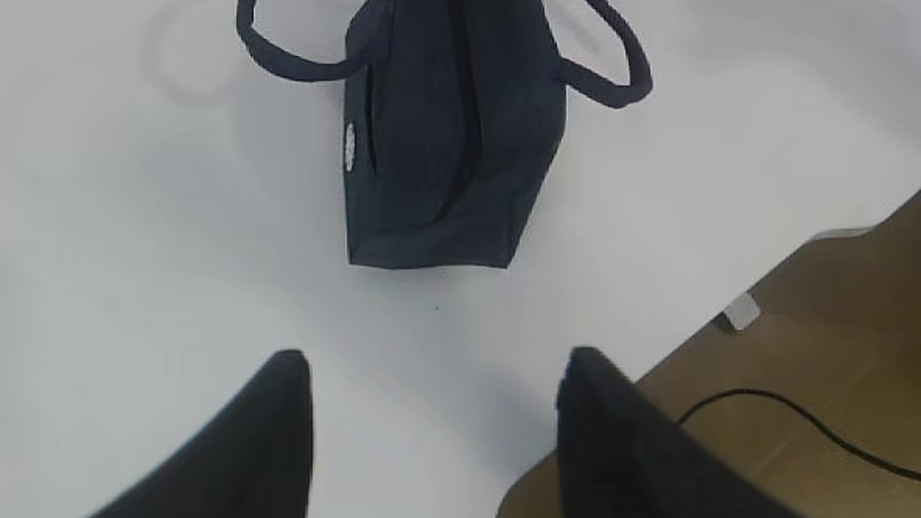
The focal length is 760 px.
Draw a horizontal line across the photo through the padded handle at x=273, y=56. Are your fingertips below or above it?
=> below
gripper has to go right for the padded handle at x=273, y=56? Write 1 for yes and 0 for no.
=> 0
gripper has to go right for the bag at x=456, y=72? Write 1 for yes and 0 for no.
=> 1
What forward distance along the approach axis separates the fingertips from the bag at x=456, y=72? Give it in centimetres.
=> 34.6 centimetres
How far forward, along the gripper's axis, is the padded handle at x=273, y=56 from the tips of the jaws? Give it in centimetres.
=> 34.7 centimetres
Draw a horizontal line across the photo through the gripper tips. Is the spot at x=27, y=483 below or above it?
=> below
